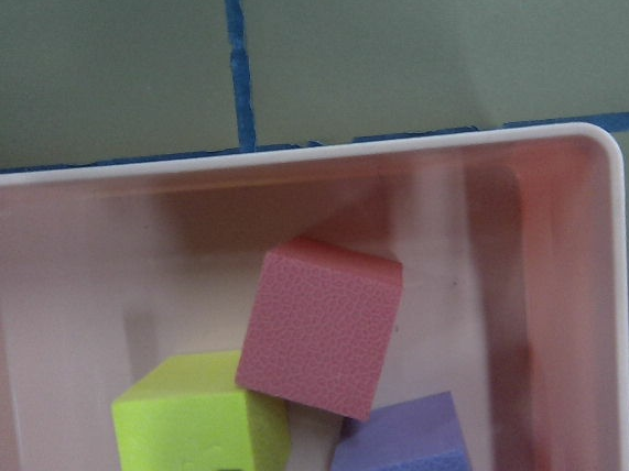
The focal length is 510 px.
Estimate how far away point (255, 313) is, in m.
0.225
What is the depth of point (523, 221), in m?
0.268
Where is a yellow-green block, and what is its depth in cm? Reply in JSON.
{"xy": [184, 418], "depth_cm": 23.2}
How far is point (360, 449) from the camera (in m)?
0.243
